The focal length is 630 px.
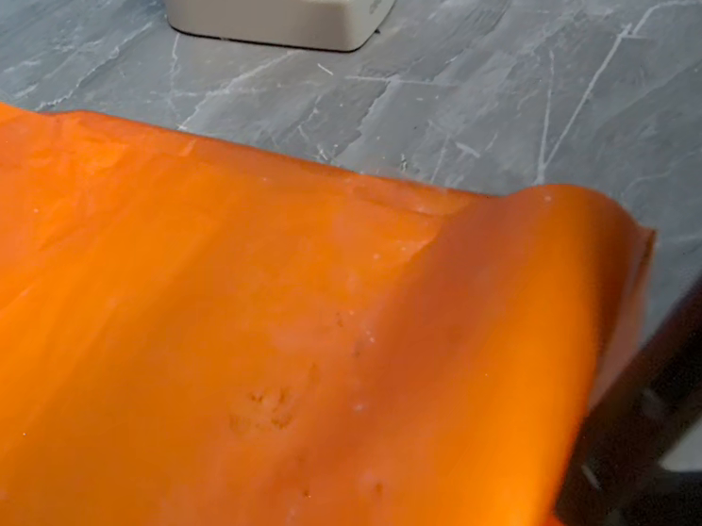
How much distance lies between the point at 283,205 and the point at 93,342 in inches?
2.44

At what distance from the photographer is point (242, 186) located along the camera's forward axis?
0.18m

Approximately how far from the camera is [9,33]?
365 millimetres

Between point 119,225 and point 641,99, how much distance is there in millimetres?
199

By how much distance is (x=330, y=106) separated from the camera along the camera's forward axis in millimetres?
282

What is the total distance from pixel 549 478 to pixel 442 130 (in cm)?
19.0

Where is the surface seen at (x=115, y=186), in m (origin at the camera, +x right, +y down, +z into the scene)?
(-0.081, -0.024, 0.206)

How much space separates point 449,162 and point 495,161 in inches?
0.66

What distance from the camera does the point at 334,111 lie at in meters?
0.28

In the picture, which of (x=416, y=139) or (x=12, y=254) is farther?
(x=416, y=139)

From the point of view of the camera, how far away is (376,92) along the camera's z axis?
0.932ft

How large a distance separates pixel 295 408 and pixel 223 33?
0.826 ft

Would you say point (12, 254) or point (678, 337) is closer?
point (678, 337)

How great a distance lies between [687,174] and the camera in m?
0.23

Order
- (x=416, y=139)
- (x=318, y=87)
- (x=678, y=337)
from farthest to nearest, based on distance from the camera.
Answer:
(x=318, y=87)
(x=416, y=139)
(x=678, y=337)

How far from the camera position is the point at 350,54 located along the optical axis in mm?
304

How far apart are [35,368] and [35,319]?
1.7 cm

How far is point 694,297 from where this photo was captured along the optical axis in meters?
0.08

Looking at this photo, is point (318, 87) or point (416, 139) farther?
point (318, 87)

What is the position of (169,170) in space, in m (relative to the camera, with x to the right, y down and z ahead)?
(-0.061, -0.028, 0.202)

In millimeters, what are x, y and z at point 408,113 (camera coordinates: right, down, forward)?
(21, -58, 272)

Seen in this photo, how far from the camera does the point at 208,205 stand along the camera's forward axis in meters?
0.18

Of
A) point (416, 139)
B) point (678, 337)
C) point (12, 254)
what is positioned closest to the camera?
point (678, 337)
